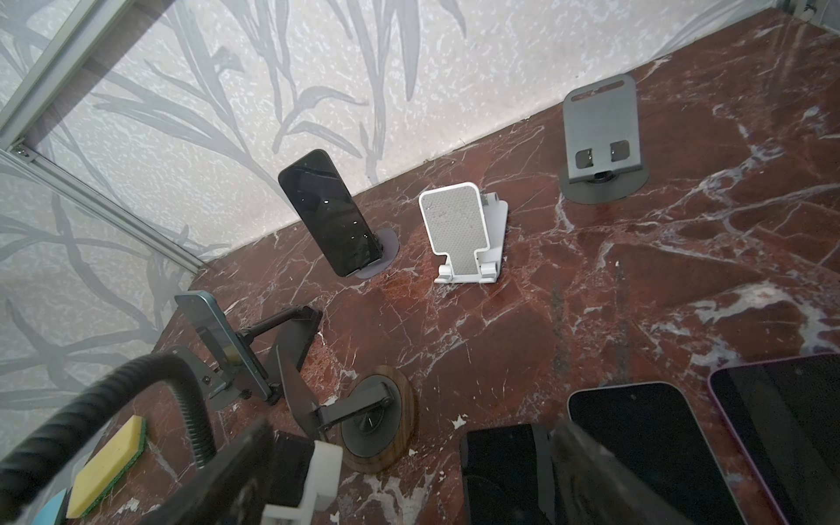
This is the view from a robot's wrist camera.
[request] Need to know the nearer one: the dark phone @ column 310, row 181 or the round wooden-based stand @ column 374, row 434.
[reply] The round wooden-based stand
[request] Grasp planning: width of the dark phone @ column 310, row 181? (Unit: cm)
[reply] 6.9 centimetres
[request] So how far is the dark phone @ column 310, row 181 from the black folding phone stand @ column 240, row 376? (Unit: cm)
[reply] 23.9 centimetres
